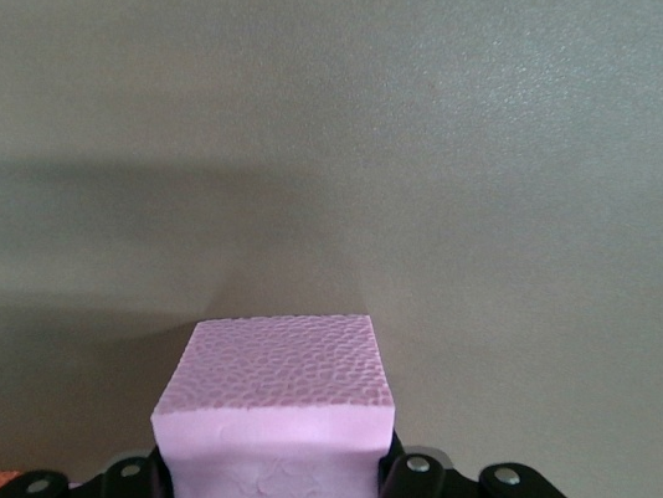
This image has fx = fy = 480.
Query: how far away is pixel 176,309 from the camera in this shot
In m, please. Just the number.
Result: 0.17
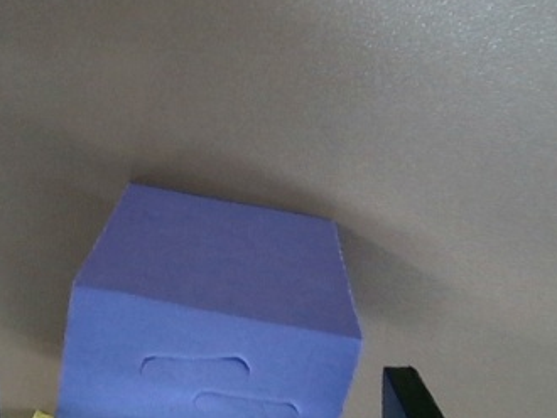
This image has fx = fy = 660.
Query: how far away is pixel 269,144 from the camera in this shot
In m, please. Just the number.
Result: 0.18
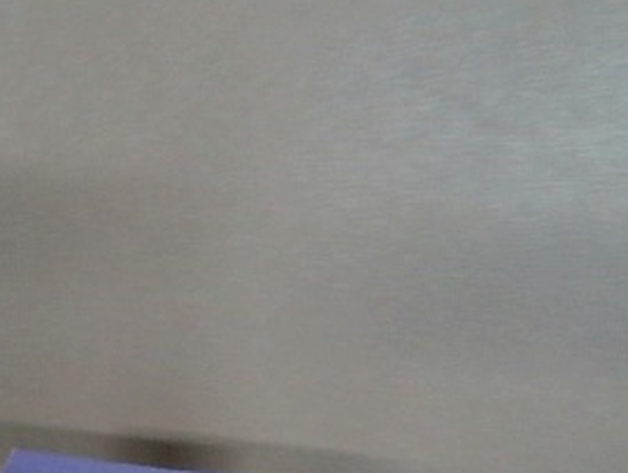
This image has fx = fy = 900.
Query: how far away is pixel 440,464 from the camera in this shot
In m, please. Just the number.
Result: 0.23
